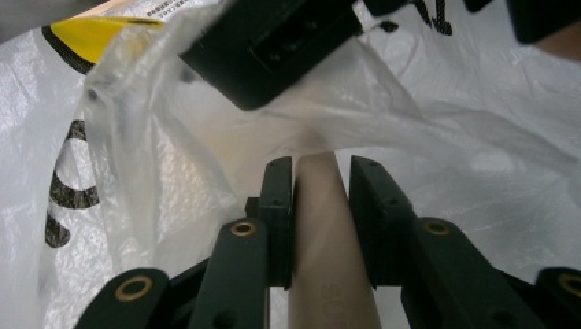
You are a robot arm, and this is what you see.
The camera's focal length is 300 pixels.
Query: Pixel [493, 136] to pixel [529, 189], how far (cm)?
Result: Close to 4.1 cm.
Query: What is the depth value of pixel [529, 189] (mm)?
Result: Roughly 192 mm from the viewpoint.
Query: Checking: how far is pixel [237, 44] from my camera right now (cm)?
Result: Estimated at 7.4 cm.
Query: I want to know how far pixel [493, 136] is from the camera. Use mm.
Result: 207 mm from the camera.
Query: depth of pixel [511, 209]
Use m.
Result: I'd estimate 0.186 m.
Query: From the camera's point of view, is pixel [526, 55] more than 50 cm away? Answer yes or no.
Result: No
